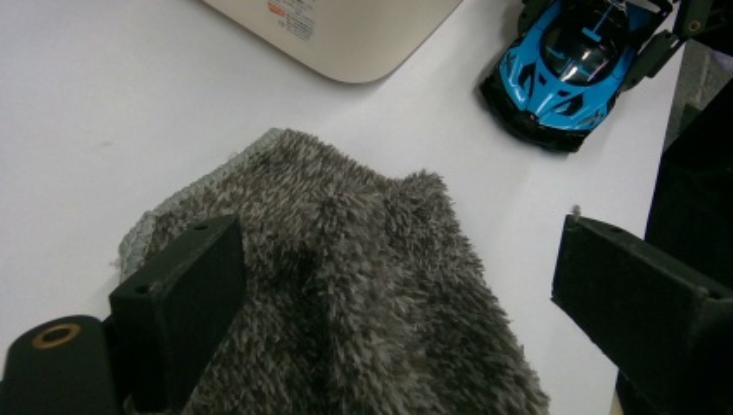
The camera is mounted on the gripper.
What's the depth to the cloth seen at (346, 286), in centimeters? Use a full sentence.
The cloth seen at (346, 286) is at a depth of 9.8 cm.

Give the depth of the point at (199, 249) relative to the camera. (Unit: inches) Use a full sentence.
The distance between the lens and the point at (199, 249) is 2.9 in.

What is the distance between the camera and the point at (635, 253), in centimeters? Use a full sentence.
The range from the camera to the point at (635, 253) is 7.3 cm.

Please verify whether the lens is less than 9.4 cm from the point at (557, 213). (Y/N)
N

